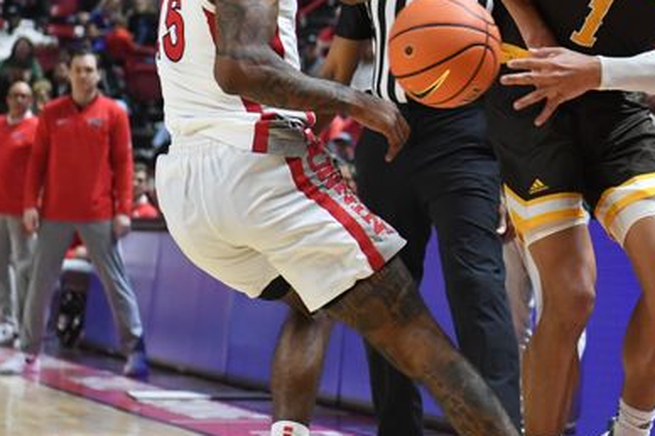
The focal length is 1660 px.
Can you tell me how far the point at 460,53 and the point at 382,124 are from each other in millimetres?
422

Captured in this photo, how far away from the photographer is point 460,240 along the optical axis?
17.2 feet

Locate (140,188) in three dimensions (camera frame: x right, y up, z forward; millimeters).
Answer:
(-1578, 253, 14317)

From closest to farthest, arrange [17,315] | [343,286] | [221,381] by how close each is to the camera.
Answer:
1. [343,286]
2. [221,381]
3. [17,315]

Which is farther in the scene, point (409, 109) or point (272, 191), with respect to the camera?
point (409, 109)

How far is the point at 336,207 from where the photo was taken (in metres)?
4.30

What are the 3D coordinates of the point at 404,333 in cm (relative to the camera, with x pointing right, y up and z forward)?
(20, -29, 425)

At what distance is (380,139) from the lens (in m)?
5.47

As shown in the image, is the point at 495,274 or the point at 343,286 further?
the point at 495,274

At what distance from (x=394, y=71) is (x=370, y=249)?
53 cm

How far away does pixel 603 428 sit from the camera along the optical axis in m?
6.68

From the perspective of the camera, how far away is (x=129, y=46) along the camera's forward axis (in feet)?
61.7

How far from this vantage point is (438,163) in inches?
210

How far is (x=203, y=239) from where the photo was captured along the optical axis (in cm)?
442

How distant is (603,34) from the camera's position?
183 inches

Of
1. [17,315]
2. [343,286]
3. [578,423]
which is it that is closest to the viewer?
[343,286]

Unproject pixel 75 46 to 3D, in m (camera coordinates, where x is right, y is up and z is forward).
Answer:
(-2.94, 2.01, 19.72)

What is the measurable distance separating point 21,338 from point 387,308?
7.34 meters

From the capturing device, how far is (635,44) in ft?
15.4

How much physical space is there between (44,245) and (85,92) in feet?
3.37

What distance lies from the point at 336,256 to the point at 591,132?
2.85ft

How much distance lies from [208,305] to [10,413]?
2771mm

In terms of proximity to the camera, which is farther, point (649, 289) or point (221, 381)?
point (221, 381)
